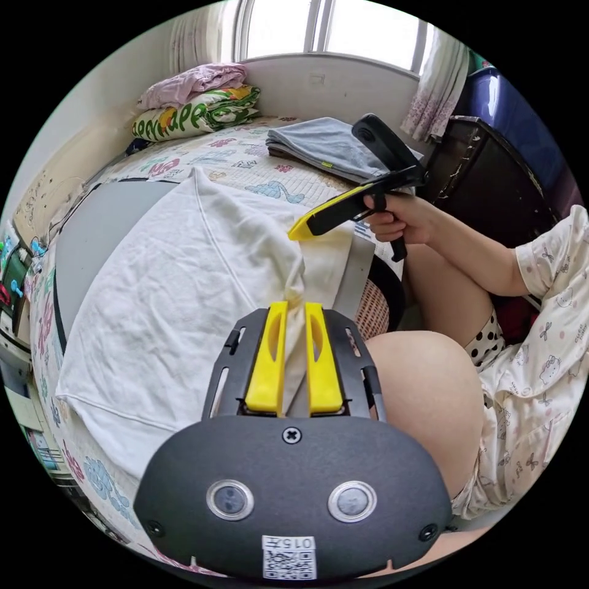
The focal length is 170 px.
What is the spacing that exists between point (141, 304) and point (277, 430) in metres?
0.394

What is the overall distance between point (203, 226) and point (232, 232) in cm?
9.5

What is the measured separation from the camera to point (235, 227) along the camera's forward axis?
35.7 centimetres

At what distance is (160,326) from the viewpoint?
0.851 feet

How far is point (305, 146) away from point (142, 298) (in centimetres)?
80.5

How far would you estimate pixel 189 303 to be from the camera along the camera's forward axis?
28.2 centimetres

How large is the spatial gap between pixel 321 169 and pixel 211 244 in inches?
23.27

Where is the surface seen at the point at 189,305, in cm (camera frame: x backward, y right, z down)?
(-28.0, -19.5, 1.0)

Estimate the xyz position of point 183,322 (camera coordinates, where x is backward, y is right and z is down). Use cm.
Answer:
(-26.7, -19.9, 3.9)

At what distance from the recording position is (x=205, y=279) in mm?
303

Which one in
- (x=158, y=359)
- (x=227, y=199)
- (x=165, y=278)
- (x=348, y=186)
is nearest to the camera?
(x=158, y=359)

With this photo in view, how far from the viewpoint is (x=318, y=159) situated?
1.855 feet

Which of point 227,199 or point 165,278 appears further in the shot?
point 227,199

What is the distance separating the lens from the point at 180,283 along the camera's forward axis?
0.973ft

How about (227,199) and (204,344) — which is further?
(227,199)

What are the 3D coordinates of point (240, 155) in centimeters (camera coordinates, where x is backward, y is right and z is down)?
(-65.7, -27.8, -72.4)

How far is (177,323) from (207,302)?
0.223 feet

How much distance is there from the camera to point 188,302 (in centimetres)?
28.2

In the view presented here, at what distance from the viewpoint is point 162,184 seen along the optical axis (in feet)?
1.677

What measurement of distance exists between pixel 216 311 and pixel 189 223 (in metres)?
0.277

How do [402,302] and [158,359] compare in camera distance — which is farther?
[402,302]

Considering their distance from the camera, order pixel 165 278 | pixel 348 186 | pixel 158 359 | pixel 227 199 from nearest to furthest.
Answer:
1. pixel 158 359
2. pixel 165 278
3. pixel 227 199
4. pixel 348 186

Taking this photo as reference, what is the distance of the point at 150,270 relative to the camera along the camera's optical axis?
312 mm
